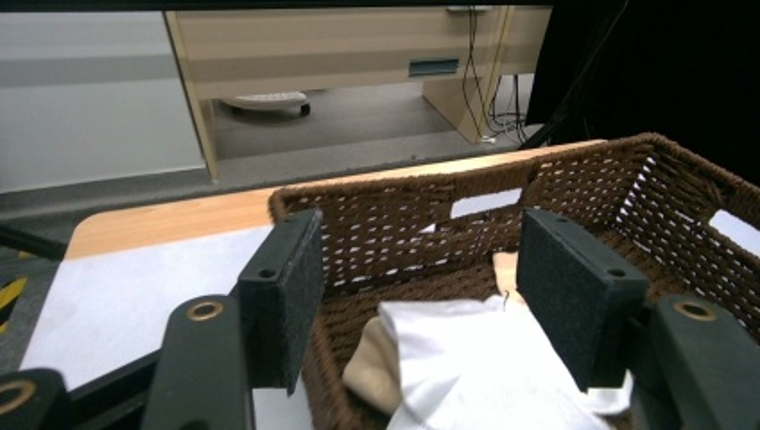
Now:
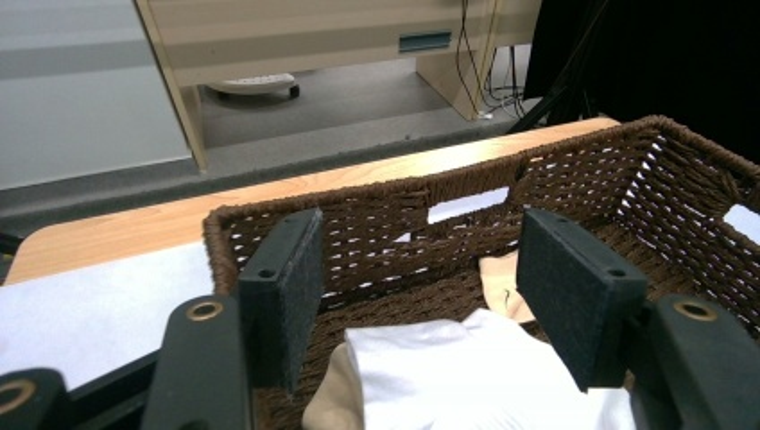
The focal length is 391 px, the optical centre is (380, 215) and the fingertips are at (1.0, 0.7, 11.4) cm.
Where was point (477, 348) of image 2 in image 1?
[495, 323]
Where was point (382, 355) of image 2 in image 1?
[415, 321]
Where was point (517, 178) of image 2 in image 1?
[529, 181]
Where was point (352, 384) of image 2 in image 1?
[385, 350]
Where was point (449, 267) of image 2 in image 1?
[465, 261]
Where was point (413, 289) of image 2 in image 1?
[433, 277]
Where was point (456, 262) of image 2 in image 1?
[471, 256]
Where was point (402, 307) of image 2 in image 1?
[425, 291]
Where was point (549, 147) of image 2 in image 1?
[557, 155]
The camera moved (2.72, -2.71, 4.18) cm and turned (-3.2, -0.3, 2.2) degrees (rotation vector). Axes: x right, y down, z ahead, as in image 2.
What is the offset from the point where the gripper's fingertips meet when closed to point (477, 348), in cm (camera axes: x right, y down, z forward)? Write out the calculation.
In image 1: (495, 323)
Lens distortion: small
With the camera's turn undone = (495, 323) rotated by (3.2, 0.3, -2.2) degrees = (499, 296)
Disparity in y = 296 - 348 = -52 px
Pixels from centre = 296 - 215 = 81 px
Depth = (focal length * move down - pixels from centre * move ahead) / disparity = (391 * (-2.71) - 81 * 4.18) / (-52) = (-1059.61 - 338.58) / (-52) = -1398.19 / (-52) = 26.9 cm
Right of the camera = (x - centre x) * depth / focal length = (477 - 380) * 26.9 / 391 = 6.7 cm
Down from the camera = (y - centre y) * depth / focal length = (348 - 215) * 26.9 / 391 = 9.2 cm
From the fingertips = (right, down, depth) - fingertips = (6.7, 9.2, 26.9) - (1.0, 0.7, 11.4) = (5.7, 8.5, 15.5) cm
Would closing now pinch that exact spot? no
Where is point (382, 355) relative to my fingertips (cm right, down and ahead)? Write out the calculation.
In image 1: (415, 321)
Lens distortion: small
With the camera's turn undone = (415, 321) rotated by (3.2, 0.3, -2.2) degrees = (420, 297)
Disparity in y = 297 - 355 = -58 px
Pixels from centre = 297 - 215 = 82 px
Depth = (focal length * move down - pixels from centre * move ahead) / disparity = (391 * (-2.71) - 82 * 4.18) / (-58) = (-1059.61 - 342.76) / (-58) = -1402.37 / (-58) = 24.2 cm
Right of the camera = (x - centre x) * depth / focal length = (382 - 380) * 24.2 / 391 = 0.1 cm
Down from the camera = (y - centre y) * depth / focal length = (355 - 215) * 24.2 / 391 = 8.7 cm
From the fingertips = (right, down, depth) - fingertips = (0.1, 8.7, 24.2) - (1.0, 0.7, 11.4) = (-0.9, 8.0, 12.8) cm
Would closing now pinch that exact spot? no
